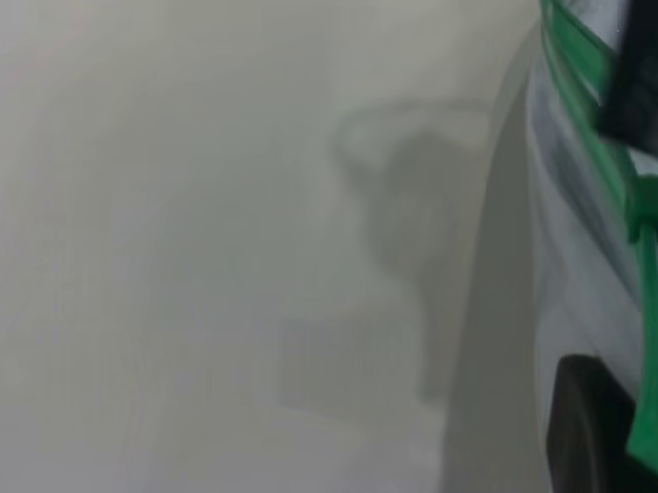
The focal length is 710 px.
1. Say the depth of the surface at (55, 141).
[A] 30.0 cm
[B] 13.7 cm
A
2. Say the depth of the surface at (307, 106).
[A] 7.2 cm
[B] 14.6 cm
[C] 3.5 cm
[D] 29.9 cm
D
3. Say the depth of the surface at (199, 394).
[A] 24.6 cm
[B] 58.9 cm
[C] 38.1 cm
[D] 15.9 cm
A
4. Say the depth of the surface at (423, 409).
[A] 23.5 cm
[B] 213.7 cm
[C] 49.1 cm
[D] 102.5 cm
A
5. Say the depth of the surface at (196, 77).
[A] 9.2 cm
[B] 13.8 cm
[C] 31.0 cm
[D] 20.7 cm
C
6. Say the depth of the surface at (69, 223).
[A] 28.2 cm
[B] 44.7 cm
A
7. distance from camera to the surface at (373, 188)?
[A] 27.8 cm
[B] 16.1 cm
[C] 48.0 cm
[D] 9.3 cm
A
